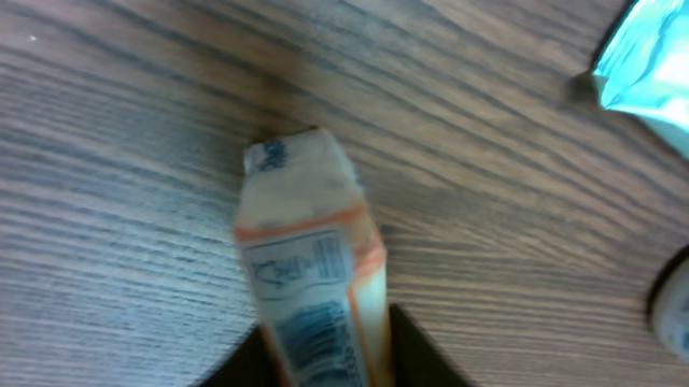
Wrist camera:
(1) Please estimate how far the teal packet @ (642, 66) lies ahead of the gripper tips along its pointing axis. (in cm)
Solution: 4 centimeters
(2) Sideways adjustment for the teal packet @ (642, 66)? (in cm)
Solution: right: 9 centimeters
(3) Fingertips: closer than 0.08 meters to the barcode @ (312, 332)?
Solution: yes
